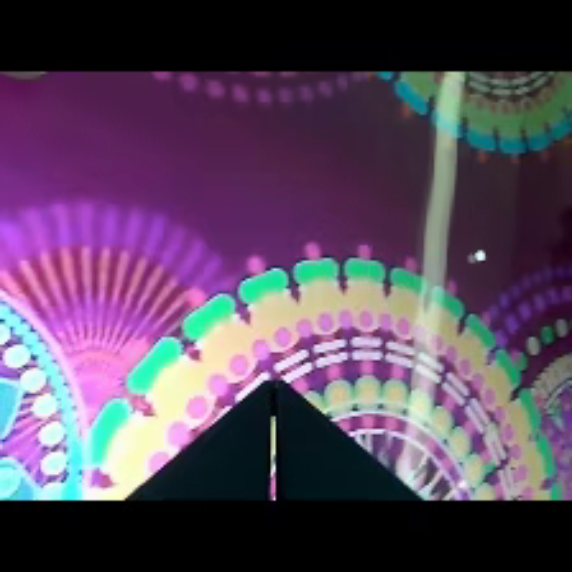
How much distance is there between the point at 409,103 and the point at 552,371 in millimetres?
357

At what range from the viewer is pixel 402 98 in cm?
69.1

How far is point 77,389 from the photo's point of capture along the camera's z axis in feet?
1.528

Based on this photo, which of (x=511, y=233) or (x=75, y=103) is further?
(x=511, y=233)

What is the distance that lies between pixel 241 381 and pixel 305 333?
8.2 cm

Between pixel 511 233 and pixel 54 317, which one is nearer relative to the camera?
pixel 54 317

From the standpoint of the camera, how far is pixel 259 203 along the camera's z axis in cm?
57.8

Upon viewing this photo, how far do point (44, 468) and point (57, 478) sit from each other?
1.2cm

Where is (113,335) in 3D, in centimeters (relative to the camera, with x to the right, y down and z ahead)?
(-12.2, 3.1, 48.7)

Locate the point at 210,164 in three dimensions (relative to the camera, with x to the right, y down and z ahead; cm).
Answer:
(-5.1, -12.1, 56.1)

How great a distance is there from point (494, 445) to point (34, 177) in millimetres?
527

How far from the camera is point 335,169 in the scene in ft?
2.063

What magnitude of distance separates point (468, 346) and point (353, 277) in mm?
162

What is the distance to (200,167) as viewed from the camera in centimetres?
55.5

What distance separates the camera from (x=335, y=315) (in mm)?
596

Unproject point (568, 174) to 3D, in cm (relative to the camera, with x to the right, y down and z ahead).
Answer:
(39.8, -16.1, 80.9)

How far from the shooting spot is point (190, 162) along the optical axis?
55.2 centimetres

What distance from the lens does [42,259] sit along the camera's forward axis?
0.474 m

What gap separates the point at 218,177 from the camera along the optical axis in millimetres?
562

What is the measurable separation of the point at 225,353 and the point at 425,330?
0.766 feet
